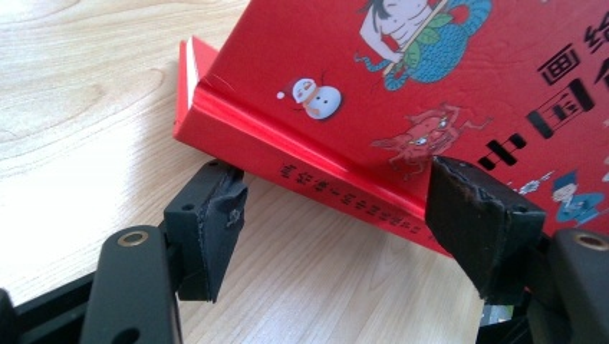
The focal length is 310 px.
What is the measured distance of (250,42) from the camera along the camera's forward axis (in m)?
0.083

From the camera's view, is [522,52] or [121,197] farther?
[121,197]

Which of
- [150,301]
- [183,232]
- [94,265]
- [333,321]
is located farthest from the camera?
[333,321]

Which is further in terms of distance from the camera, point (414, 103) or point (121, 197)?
point (121, 197)

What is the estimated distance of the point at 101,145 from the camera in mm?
174

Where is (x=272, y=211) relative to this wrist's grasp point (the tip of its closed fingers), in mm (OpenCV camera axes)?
(-33, 26, 112)

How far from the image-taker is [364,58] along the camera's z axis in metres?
0.087

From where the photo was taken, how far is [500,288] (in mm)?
77

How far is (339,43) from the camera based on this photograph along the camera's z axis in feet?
0.278

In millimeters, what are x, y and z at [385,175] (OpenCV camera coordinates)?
(32, 1, 122)

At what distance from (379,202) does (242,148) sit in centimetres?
6.0

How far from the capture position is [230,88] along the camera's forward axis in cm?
8.9

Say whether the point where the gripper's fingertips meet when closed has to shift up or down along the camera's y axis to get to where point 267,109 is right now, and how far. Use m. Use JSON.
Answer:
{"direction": "up", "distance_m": 0.021}

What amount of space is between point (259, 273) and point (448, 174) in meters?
0.144

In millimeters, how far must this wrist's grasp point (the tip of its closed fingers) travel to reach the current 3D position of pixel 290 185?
16

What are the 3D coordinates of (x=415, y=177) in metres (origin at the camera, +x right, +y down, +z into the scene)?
(0.045, 0.002, 0.125)

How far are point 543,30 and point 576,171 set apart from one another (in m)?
0.081

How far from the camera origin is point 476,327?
1.012 feet

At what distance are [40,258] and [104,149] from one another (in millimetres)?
62

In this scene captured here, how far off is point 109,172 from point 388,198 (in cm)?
14.9

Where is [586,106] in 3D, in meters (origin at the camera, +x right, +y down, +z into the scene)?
(0.095, -0.022, 0.104)

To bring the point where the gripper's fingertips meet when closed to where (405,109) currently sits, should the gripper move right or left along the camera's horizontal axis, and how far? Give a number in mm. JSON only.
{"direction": "right", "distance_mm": 22}

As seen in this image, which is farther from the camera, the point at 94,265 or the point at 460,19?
the point at 94,265

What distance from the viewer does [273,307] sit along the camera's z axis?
0.197m

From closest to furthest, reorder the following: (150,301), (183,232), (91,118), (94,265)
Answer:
1. (150,301)
2. (183,232)
3. (94,265)
4. (91,118)

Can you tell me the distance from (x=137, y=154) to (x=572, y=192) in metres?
0.230

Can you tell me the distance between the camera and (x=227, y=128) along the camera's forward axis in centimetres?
8.7
